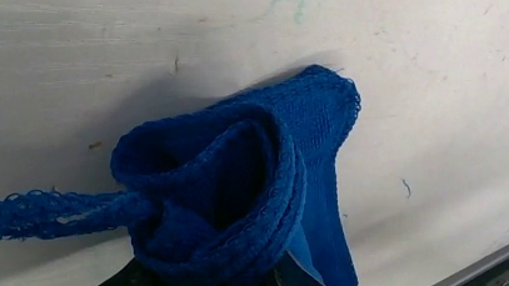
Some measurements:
What left-right shift would put the TCP in line with the royal-blue soft cloth towel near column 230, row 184 in m? Use signs: + is left.
-0.004
